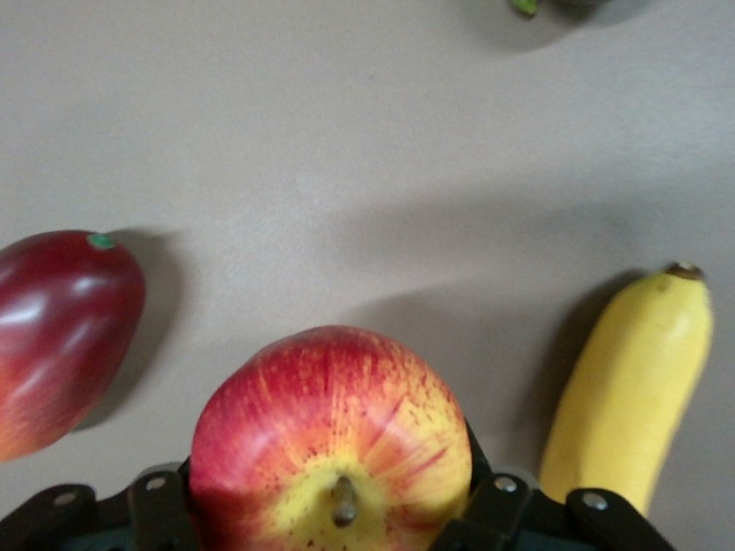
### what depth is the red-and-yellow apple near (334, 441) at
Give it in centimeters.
10.0 cm or so.

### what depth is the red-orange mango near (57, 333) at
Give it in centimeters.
16.7 cm or so.

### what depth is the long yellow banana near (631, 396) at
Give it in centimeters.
17.0 cm or so.

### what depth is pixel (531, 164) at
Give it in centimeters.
19.8 cm or so.

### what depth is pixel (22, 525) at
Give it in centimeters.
9.3 cm or so.

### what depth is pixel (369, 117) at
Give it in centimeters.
20.0 cm or so.

